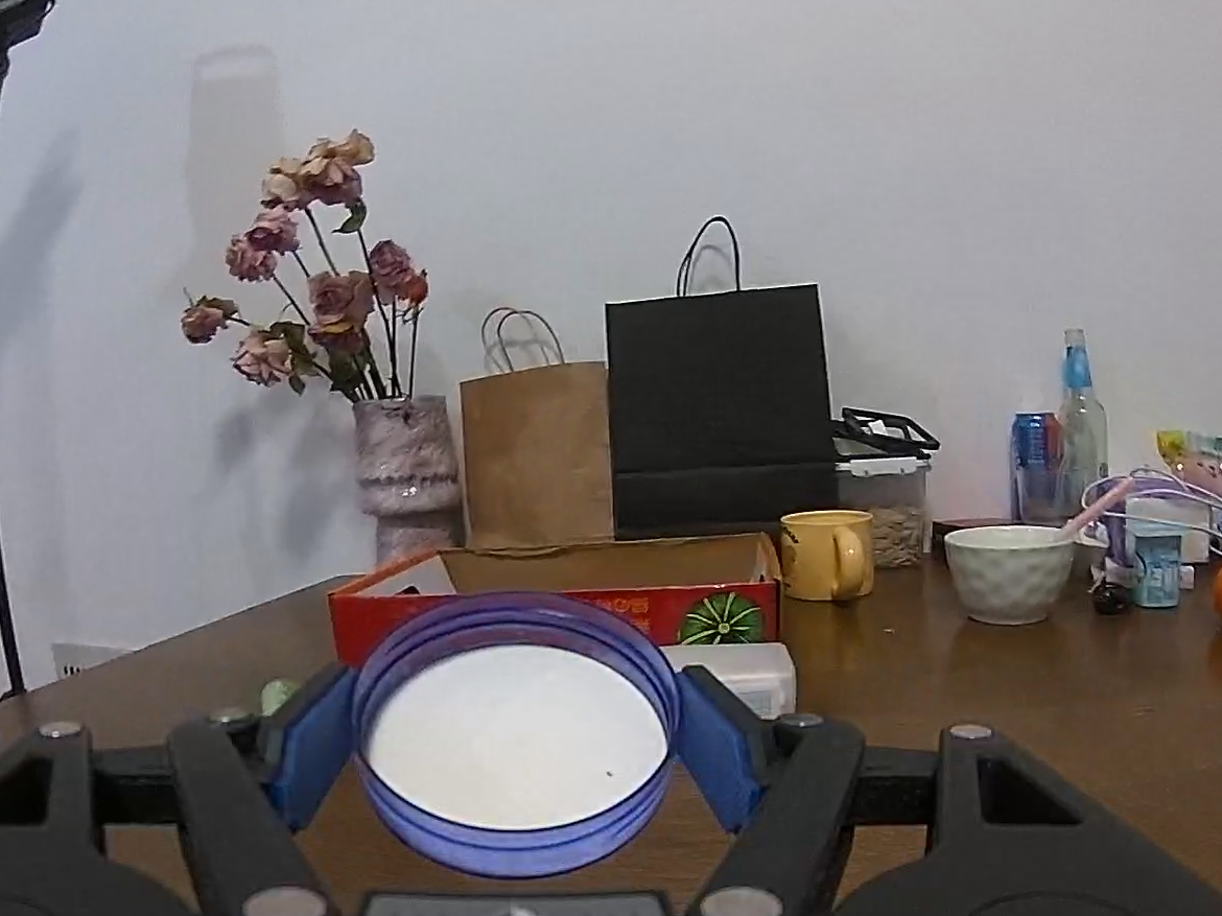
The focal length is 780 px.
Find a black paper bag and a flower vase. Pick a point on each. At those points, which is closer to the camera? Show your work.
Black paper bag: at (721, 420), depth ≈ 84.9 cm
Flower vase: at (407, 453), depth ≈ 96.9 cm
Depths: 84.9 < 96.9
Answer: black paper bag
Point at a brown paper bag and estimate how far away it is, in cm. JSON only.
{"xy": [535, 429], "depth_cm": 97.2}
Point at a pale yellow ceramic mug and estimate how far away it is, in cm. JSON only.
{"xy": [825, 553], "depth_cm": 69.4}
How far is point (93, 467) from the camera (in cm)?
131.4
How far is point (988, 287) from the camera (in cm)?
82.4
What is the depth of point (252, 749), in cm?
9.9
